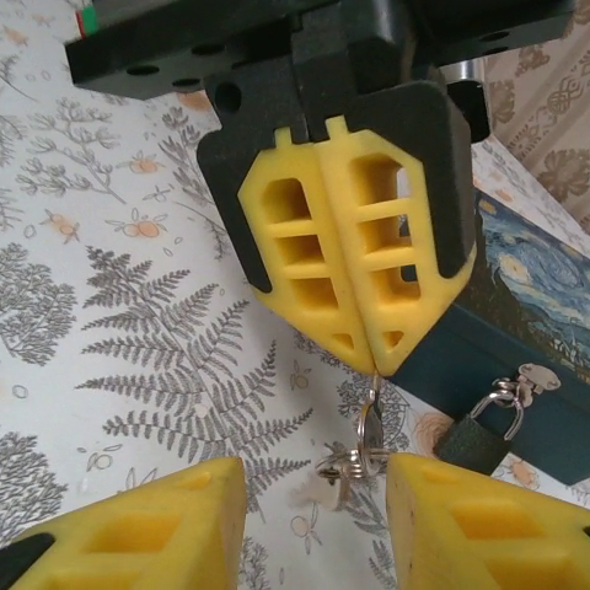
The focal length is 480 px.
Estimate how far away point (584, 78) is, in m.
0.56
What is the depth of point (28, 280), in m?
0.23
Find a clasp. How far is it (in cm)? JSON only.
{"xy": [529, 384], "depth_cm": 24.7}
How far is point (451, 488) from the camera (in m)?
0.07
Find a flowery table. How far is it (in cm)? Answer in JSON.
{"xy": [62, 307], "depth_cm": 22.6}
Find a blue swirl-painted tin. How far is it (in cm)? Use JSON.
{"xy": [584, 326], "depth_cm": 26.8}
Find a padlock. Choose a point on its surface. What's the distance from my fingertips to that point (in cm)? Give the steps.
Where the fingertips would meet: pixel (317, 477), depth ~ 9.3 cm
Padlock: pixel (479, 436), depth ~ 25.1 cm
Ahead = object depth - fingertip depth = 25.1 - 9.3 = 15.8 cm
Right of the fingertips ~ 8.8 cm
Down from the fingertips ~ 3.9 cm
Straight-line distance = sqrt(ahead**2 + right**2 + down**2) = sqrt(15.8**2 + 8.8**2 + 3.9**2) = 18.5 cm
